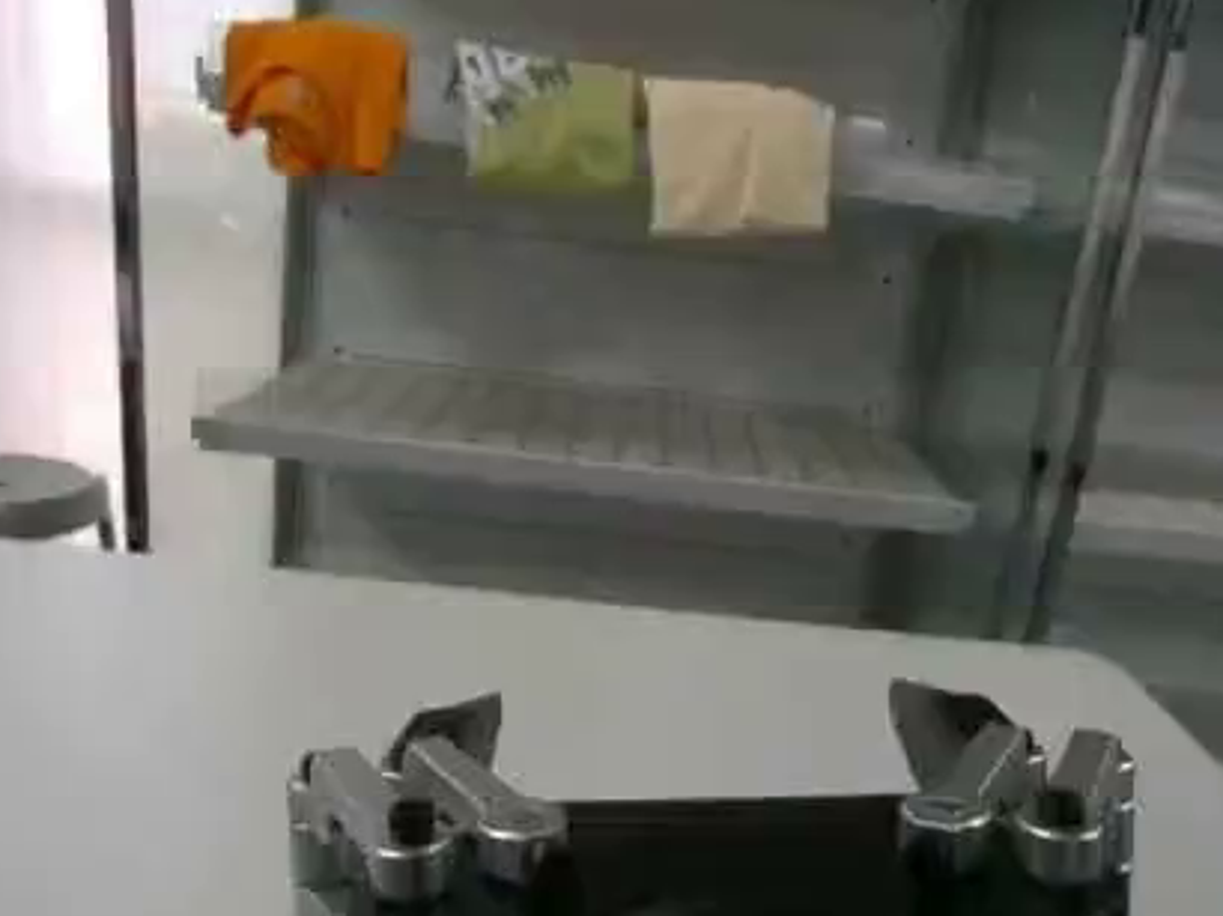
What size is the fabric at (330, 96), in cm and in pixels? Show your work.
True size ≈ 18.4 cm
Endpoints: (225, 96), (404, 96)
Apparent size = 404 − 225 = 179 px
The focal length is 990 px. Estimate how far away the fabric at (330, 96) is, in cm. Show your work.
Depth = focal length × true size / apparent size = 990 × 18.4 / 179 = 101.8 cm
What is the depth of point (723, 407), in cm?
143.7
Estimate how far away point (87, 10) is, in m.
1.521
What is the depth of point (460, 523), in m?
1.493
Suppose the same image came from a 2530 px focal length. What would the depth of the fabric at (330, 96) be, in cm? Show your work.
Depth = focal length × true size / apparent size = 2530 × 18.4 / 179 = 260.1 cm
